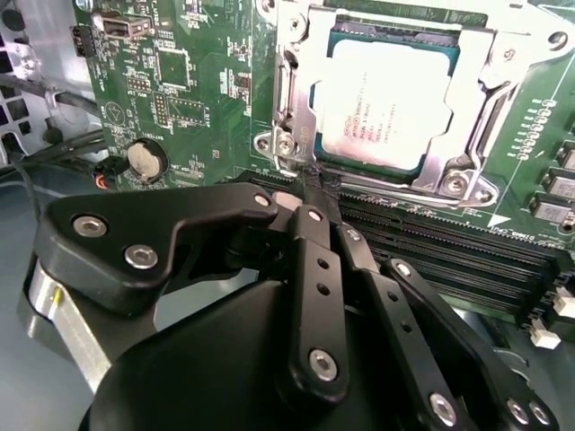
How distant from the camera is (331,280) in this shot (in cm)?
8.6

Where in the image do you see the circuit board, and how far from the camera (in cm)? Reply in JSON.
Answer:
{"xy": [199, 81], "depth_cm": 15.7}

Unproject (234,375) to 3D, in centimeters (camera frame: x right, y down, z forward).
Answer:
(-0.9, 2.8, 6.1)

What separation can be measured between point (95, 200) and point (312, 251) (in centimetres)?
5.3

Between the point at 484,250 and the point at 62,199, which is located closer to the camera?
the point at 62,199

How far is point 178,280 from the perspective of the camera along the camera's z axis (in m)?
0.094

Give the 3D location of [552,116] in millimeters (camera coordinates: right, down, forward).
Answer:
(88, -32, 117)

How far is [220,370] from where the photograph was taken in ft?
0.200

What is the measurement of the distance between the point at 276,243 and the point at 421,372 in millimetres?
56

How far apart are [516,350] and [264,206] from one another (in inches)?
5.34

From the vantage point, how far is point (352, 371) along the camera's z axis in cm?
7.3

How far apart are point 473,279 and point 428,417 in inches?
4.44

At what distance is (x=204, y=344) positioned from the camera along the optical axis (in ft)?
0.210

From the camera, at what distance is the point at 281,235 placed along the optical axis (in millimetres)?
112

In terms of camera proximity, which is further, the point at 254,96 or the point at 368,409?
the point at 254,96

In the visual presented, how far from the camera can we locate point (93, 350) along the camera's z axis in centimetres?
6.4

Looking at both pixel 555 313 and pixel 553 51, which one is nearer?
pixel 553 51

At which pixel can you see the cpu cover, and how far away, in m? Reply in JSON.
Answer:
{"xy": [475, 108], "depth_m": 0.118}

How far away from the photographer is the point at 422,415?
62mm
